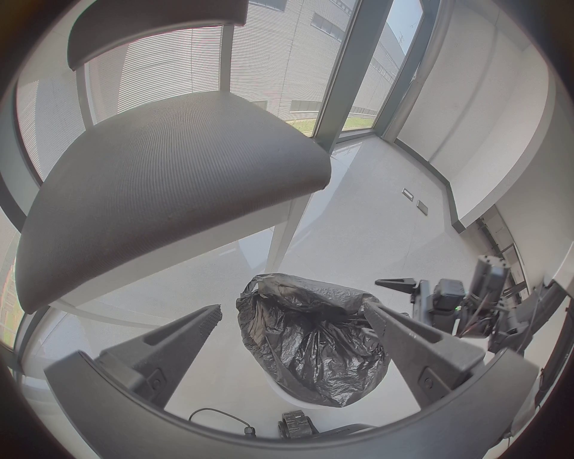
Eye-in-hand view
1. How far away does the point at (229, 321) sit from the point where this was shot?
407 millimetres.
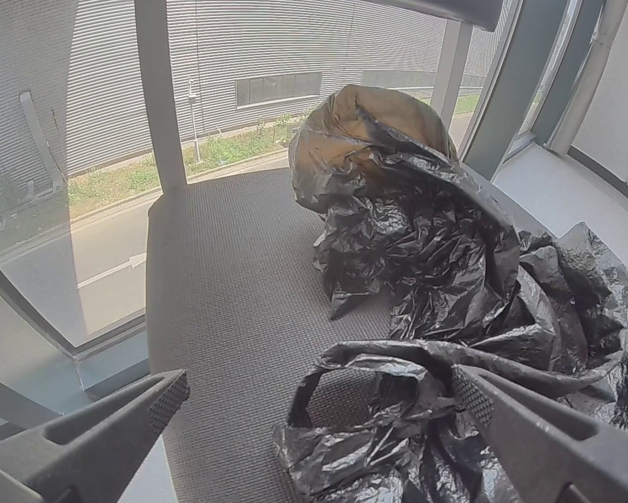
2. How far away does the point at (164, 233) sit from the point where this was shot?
204 millimetres.
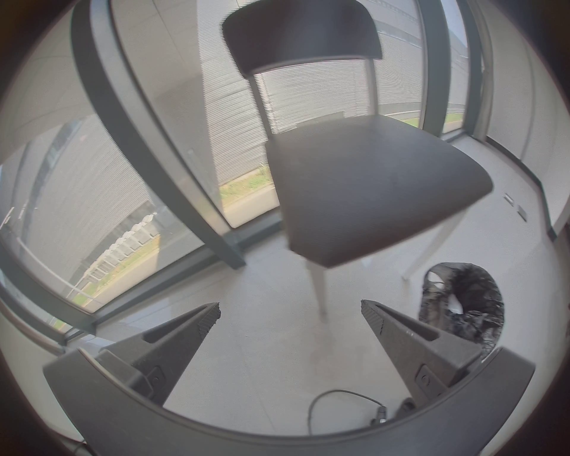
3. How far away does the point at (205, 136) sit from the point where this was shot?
425 millimetres.
